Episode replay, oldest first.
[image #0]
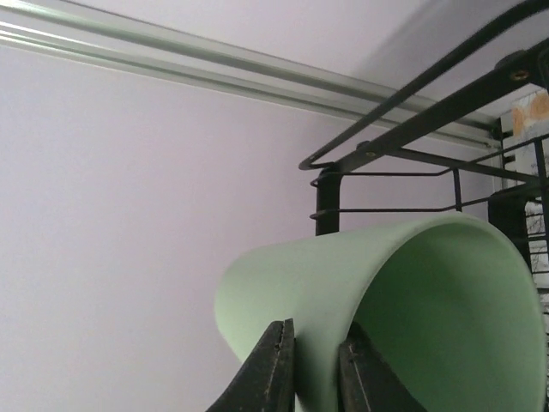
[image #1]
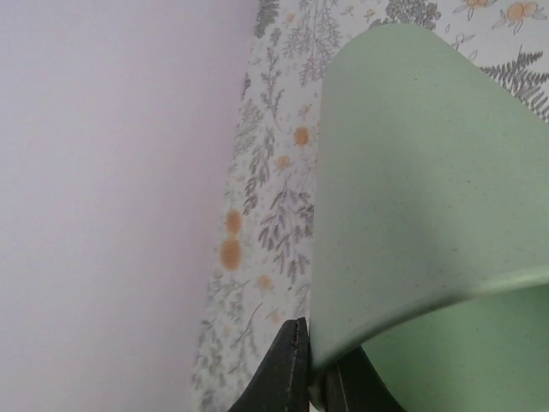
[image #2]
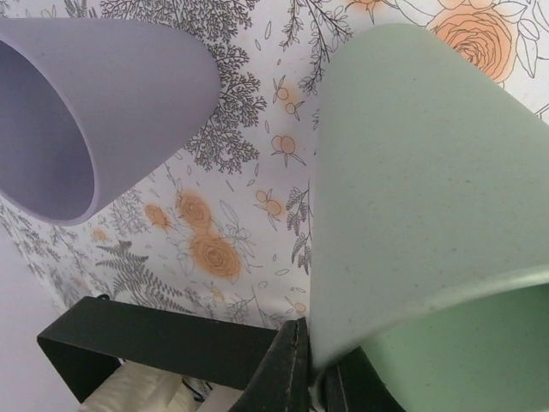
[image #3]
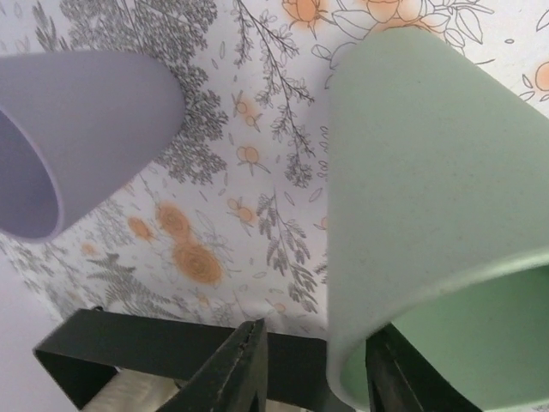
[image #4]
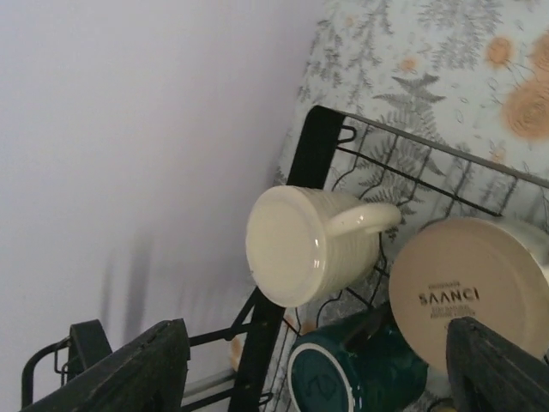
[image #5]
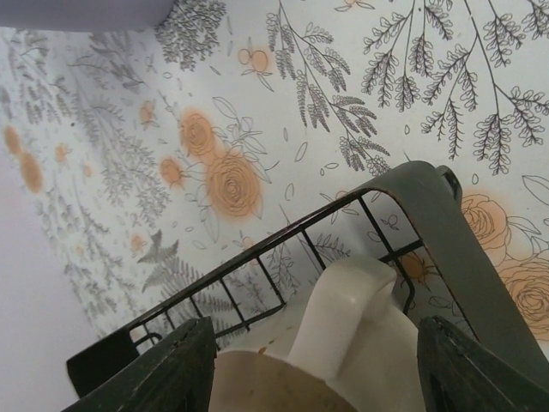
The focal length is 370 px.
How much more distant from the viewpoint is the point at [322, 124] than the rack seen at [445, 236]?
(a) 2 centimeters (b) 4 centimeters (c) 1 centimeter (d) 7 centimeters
d

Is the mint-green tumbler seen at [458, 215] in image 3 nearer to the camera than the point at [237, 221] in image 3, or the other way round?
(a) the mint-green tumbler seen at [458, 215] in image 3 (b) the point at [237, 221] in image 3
a

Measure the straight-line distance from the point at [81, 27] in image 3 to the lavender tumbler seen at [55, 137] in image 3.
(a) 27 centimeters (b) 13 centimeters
b

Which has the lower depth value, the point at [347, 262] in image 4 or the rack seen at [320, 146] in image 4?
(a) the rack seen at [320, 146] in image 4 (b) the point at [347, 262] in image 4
b

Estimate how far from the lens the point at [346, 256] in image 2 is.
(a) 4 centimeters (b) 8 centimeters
b

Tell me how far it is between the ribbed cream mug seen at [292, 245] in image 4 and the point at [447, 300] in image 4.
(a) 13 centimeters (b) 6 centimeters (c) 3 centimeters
a

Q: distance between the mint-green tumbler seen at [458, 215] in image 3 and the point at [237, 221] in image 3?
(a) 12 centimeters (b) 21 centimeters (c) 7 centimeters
b

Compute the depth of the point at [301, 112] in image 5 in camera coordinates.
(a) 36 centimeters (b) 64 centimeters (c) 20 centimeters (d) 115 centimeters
c

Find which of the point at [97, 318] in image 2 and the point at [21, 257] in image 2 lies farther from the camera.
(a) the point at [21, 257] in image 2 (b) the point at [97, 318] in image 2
a

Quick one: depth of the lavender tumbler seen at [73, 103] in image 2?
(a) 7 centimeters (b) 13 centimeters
b

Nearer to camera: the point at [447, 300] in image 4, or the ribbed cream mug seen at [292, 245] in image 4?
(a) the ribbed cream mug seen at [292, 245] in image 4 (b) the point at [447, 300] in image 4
b

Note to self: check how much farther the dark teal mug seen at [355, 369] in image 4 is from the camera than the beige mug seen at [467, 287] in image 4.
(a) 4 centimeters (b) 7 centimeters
b

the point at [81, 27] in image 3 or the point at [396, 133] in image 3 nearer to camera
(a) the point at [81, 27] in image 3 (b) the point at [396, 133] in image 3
b

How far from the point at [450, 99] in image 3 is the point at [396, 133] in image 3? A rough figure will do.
2 centimeters

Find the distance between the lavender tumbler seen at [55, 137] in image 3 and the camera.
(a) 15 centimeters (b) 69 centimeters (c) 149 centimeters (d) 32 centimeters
a

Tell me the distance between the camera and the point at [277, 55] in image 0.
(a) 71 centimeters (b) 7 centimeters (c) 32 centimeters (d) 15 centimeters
c

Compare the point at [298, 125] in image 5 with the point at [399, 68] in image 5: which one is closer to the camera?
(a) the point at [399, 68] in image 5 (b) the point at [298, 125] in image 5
a

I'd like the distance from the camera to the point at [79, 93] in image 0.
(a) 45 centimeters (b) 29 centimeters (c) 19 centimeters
b

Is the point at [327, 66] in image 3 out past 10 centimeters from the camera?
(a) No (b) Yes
b

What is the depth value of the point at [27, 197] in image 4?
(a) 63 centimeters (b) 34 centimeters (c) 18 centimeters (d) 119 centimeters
b

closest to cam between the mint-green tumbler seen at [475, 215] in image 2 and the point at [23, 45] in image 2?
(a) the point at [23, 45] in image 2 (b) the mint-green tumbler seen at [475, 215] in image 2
b

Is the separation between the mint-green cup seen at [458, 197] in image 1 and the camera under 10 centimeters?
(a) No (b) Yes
b

